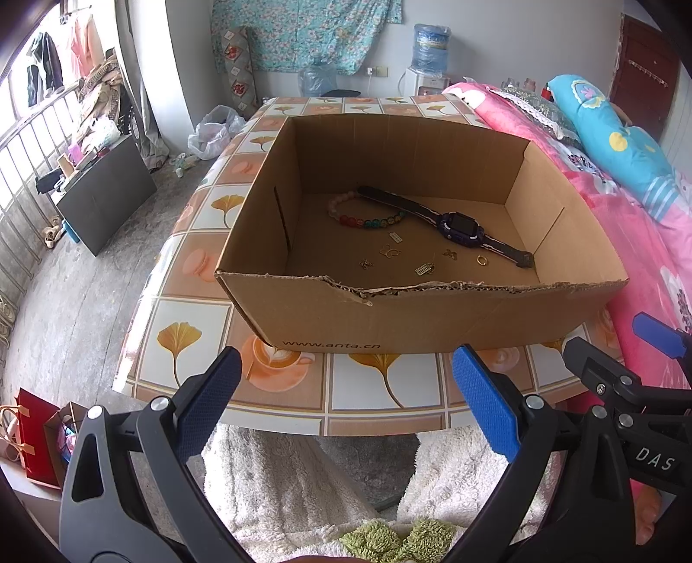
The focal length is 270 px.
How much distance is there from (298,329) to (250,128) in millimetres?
504

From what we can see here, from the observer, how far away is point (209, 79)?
128.6 cm

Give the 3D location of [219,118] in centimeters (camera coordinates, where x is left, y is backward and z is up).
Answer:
(83.9, -137.2, 102.3)

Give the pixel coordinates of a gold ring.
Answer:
(482,260)

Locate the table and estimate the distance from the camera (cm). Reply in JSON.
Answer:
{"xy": [368, 390], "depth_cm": 19.9}

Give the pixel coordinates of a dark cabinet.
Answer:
(104, 195)

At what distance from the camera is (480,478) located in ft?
0.599

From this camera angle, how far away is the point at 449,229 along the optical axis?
0.280m

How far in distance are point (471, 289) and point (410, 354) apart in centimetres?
10.6

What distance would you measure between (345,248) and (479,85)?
2.554ft

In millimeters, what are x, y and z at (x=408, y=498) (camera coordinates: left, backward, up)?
(-72, -228, -265)

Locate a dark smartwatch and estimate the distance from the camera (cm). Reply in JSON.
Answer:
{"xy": [461, 225], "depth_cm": 28.3}

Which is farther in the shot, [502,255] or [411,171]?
[411,171]

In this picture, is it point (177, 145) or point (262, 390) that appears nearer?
point (262, 390)

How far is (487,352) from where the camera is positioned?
0.214 m

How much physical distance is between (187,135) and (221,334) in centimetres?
173.0

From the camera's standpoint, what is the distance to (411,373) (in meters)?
0.207

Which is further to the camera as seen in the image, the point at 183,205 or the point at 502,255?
the point at 183,205

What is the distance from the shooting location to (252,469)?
24.6 centimetres

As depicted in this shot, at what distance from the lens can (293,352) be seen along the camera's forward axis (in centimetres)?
21.8

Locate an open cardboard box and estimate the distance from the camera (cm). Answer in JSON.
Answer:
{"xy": [433, 321], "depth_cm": 15.7}

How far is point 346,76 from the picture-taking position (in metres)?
1.568

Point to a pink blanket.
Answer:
(640,243)
